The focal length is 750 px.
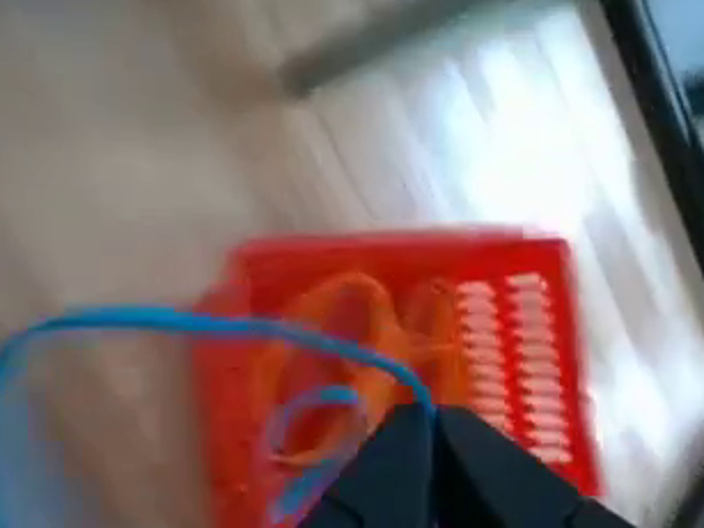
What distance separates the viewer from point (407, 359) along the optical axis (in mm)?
304

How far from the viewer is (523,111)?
390 mm

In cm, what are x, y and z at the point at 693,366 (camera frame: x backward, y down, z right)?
(-46.5, 6.5, 21.8)

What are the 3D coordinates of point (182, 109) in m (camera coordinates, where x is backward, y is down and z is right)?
(-0.266, -0.054, -0.059)

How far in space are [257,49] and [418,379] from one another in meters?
0.14

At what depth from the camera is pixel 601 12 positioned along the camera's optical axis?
0.45 metres

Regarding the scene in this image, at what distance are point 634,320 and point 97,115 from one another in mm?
317

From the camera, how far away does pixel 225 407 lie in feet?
0.83

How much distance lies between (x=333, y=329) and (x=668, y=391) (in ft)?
0.85

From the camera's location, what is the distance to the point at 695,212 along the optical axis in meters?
0.47

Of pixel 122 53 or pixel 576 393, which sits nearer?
pixel 122 53

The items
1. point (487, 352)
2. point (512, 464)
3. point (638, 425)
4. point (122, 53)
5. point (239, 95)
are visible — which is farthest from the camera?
point (638, 425)

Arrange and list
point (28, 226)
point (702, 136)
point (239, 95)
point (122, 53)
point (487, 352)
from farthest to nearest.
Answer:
point (702, 136)
point (487, 352)
point (239, 95)
point (122, 53)
point (28, 226)

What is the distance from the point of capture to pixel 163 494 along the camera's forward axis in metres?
0.24

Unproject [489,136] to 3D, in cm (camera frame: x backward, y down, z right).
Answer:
(-37.0, -6.3, 6.8)

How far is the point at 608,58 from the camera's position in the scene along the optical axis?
450 mm

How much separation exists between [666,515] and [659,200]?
0.19 metres

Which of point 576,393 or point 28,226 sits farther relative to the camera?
point 576,393

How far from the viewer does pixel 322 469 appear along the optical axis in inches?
10.83

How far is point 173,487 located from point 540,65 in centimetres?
29.1

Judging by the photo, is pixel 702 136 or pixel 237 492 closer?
pixel 237 492

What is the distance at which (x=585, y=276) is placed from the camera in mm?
404

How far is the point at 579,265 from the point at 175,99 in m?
0.24
